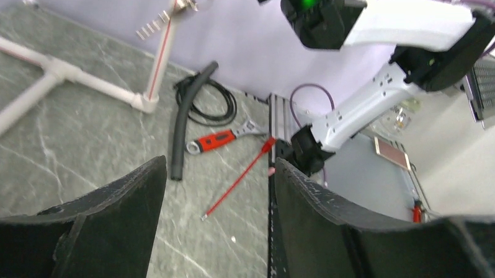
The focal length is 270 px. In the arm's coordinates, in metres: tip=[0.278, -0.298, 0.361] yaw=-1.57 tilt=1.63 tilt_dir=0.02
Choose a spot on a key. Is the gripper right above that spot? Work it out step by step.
Key: at (185, 2)
Spot straight below the gripper: below the picture
Offset right in the picture ≈ -0.045 m
Offset up in the picture ≈ 0.331 m
Picture right, in the arm's axes = (cos(yaw), sin(yaw)) = (cos(-1.57), sin(-1.57)) = (0.001, -1.000)
Picture up, in the arm's axes = (-sin(yaw), cos(yaw)) = (1.000, 0.001)
Move = offset right × picture right + offset up × picture up = -0.045 × (0.001, -1.000) + 0.331 × (1.000, 0.001) = (0.331, 0.045) m
Target = tip + move = (0.278, -0.298) + (0.331, 0.045) = (0.609, -0.253) m
Length of the move = √(0.331² + 0.045²) = 0.334 m
Lined up (within 0.02 m)? 0.334 ≥ 0.02, so no
